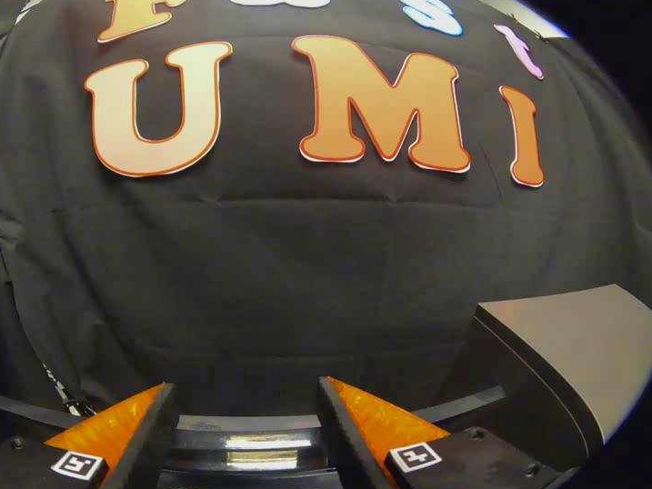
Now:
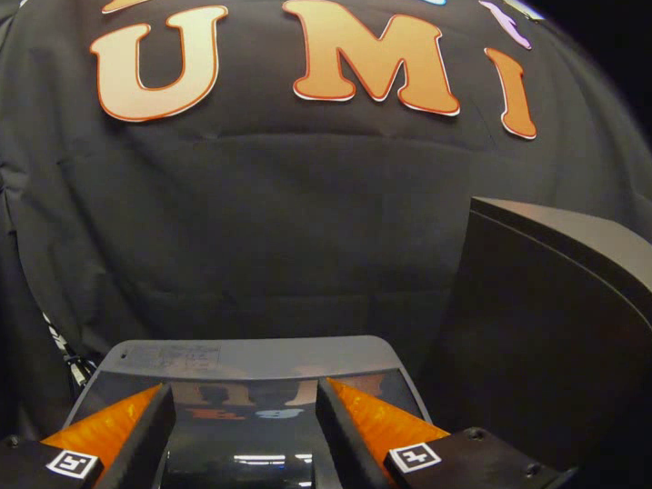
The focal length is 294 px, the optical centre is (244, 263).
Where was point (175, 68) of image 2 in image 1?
[174, 117]
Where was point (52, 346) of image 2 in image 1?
[50, 391]
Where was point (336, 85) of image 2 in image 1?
[344, 144]
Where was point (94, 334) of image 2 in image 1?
[91, 380]
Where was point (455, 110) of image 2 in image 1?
[465, 166]
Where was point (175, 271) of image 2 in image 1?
[173, 330]
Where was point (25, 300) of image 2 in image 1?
[23, 347]
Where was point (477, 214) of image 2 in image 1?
[480, 321]
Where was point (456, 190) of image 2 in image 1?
[459, 251]
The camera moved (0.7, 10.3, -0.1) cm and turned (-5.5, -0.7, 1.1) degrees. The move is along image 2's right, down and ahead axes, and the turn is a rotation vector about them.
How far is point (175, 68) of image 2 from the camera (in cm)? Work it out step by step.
Match in image 1: (174, 117)
Lens distortion: too large to triangulate
Estimated depth ~ 49.0 cm
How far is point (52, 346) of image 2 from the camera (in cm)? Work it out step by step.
Match in image 1: (50, 391)
Lens distortion: too large to triangulate
Estimated depth ~ 71.2 cm
